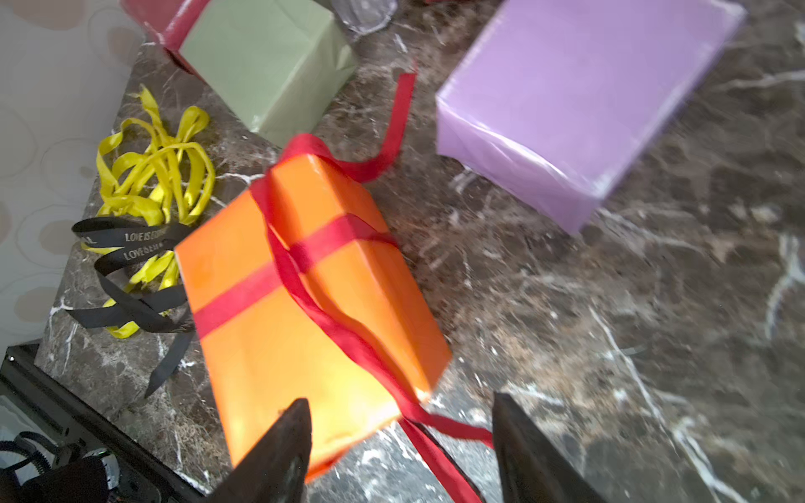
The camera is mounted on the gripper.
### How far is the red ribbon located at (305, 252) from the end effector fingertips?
Roughly 119 mm.

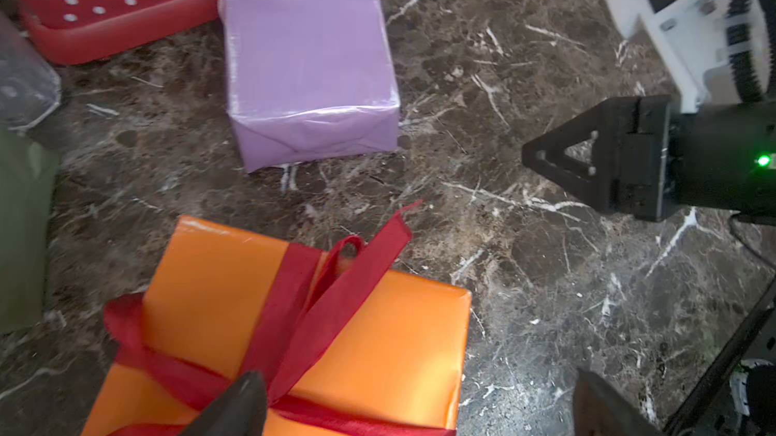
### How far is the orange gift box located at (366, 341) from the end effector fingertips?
Roughly 105 mm.

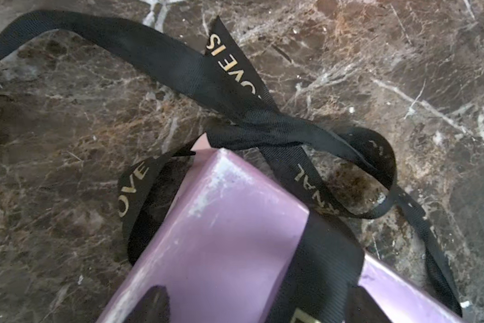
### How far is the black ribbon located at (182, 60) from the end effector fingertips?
Roughly 132 mm.

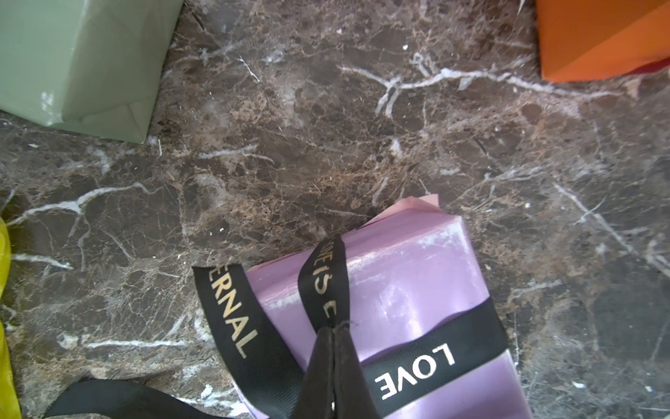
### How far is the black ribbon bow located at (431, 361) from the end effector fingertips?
Roughly 52 mm.

